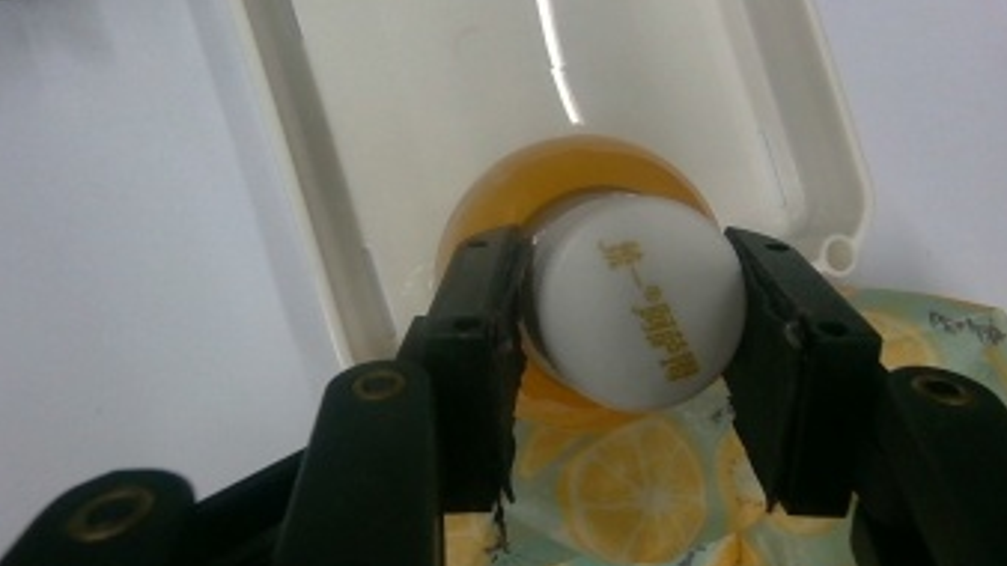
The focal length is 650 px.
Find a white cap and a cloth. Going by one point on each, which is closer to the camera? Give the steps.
White cap: at (639, 290), depth ≈ 8.8 cm
Cloth: at (642, 528), depth ≈ 17.6 cm
Compare the depths: 8.8 < 17.6
Closer to the camera: white cap
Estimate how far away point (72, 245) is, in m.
0.221
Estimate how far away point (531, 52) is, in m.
0.258
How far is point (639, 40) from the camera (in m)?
0.268
